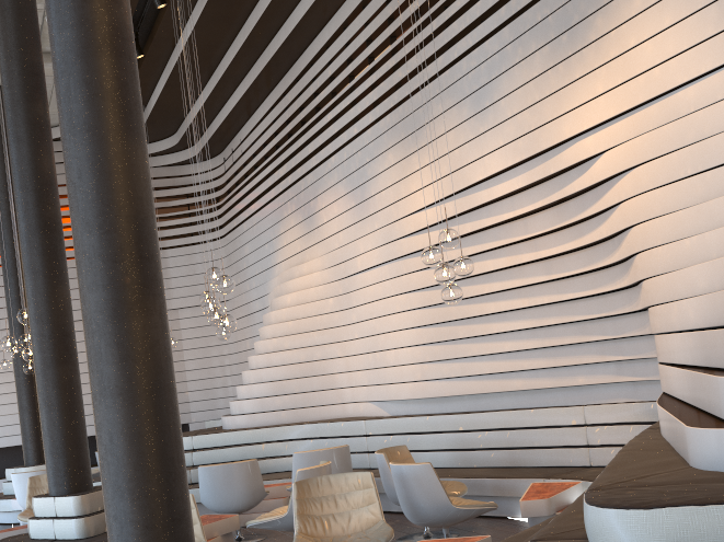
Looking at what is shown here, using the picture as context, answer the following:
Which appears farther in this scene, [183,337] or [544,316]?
[183,337]

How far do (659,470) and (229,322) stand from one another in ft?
17.2

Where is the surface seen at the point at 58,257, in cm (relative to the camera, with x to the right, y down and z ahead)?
(-264, -11, 840)

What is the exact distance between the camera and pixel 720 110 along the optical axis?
18.1 ft

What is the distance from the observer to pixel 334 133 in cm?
1108

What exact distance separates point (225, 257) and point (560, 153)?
9.90 metres

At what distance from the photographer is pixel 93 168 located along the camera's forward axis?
4222 millimetres

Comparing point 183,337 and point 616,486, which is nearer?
point 616,486

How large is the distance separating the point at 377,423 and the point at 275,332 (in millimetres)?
2525

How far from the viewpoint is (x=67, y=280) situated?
846cm

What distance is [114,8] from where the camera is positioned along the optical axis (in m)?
4.36

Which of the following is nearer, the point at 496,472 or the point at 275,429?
the point at 496,472

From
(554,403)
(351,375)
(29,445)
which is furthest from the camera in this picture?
(29,445)

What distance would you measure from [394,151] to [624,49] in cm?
362

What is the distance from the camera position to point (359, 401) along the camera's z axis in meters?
11.0

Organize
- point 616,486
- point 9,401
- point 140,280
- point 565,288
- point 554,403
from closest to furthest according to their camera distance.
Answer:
point 616,486, point 140,280, point 565,288, point 554,403, point 9,401

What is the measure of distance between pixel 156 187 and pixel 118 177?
13.1 metres

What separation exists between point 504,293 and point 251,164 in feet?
23.2

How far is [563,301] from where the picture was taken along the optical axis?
27.1ft

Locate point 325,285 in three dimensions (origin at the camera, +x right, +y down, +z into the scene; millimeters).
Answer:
(-432, 175, 11553)

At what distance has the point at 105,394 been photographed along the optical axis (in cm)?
414

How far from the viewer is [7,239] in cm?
1336

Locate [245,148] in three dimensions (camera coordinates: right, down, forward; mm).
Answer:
(-1794, -1884, 15058)
